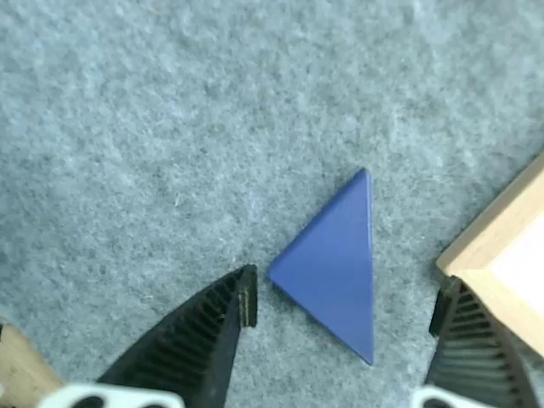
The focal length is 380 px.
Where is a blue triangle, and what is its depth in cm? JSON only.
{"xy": [336, 259], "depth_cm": 12.1}
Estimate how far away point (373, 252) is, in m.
0.13
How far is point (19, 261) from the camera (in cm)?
13.7
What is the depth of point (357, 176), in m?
0.12
